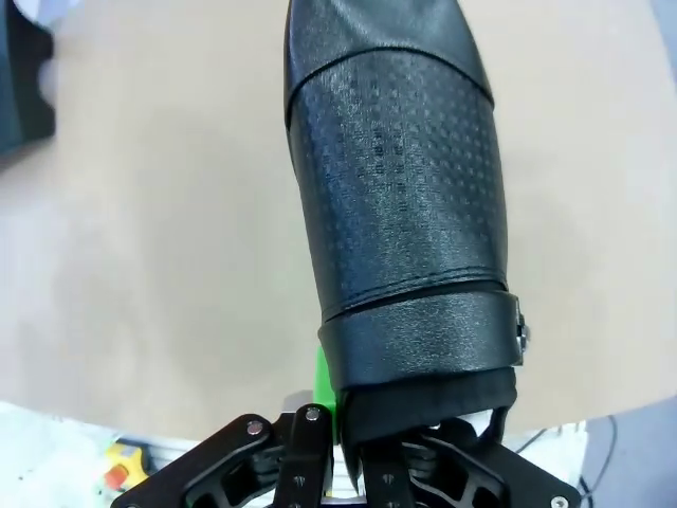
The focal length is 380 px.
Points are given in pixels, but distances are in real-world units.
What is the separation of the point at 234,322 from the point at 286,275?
0.247 ft

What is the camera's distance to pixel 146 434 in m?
0.42

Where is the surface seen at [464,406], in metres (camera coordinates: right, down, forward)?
(0.032, 0.037, 0.089)

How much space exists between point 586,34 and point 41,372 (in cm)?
82.3

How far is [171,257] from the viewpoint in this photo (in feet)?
1.23

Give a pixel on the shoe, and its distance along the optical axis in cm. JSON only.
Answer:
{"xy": [397, 191], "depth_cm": 9.9}

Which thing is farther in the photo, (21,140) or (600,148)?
(21,140)

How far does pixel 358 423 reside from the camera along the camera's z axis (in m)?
0.10

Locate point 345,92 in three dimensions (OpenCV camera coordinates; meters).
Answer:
(0.002, -0.048, 0.102)

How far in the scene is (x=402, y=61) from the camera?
10.0 cm

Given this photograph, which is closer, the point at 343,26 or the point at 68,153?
the point at 343,26

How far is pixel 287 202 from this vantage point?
1.137ft

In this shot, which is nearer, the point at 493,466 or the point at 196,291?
the point at 493,466

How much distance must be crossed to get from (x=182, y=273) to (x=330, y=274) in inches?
12.30

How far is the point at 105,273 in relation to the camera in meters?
0.39

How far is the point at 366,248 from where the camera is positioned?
0.329ft

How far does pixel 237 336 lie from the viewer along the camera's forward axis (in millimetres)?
376

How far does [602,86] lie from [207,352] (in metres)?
0.49
